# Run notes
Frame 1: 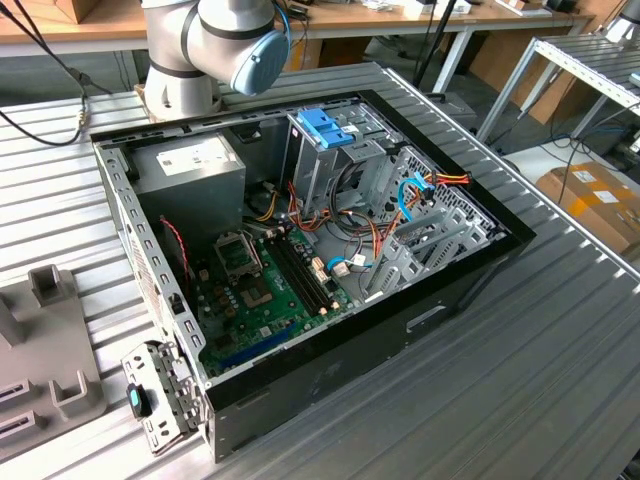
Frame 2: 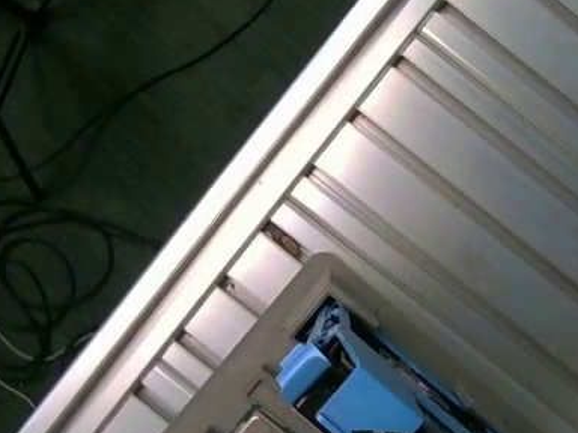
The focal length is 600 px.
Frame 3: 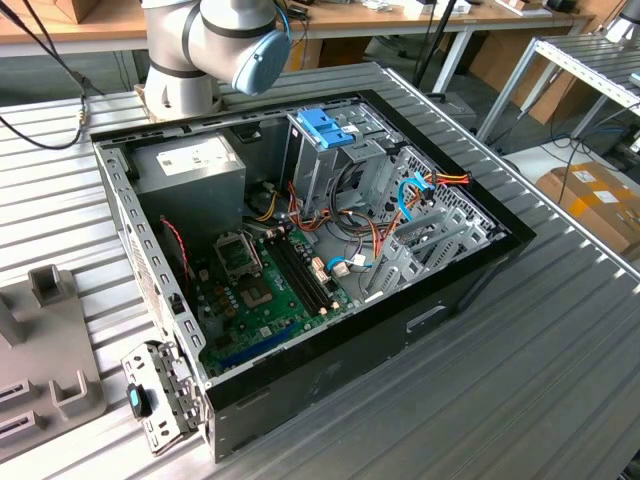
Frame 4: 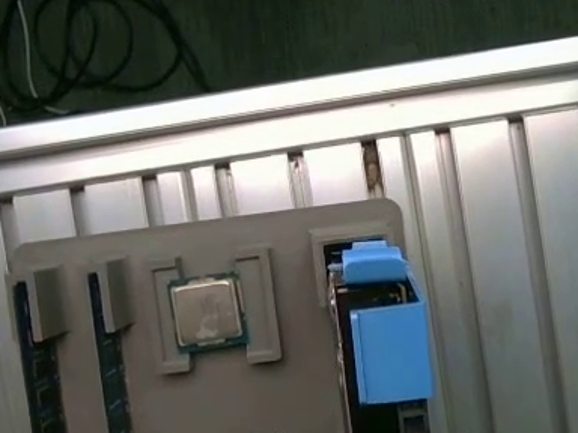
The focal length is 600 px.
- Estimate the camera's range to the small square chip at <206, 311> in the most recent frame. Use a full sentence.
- The camera is separated from the small square chip at <206, 311> in the most recent frame by 305 millimeters.
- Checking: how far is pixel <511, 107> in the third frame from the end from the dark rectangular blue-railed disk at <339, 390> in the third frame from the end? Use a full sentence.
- Measured in 3D, the distance from pixel <511, 107> in the third frame from the end to the dark rectangular blue-railed disk at <339, 390> in the third frame from the end is 220 millimeters.
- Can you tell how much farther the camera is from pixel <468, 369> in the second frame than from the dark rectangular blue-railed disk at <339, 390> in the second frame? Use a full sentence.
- Depth-wise, pixel <468, 369> in the second frame exceeds the dark rectangular blue-railed disk at <339, 390> in the second frame by 149 millimeters.
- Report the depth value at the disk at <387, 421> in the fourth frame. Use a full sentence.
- The z-distance from the camera to the disk at <387, 421> in the fourth frame is 162 millimeters.
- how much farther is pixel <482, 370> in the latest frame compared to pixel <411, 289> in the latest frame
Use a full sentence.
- The camera's distance to pixel <482, 370> in the latest frame is greater than its distance to pixel <411, 289> in the latest frame by 148 millimeters.
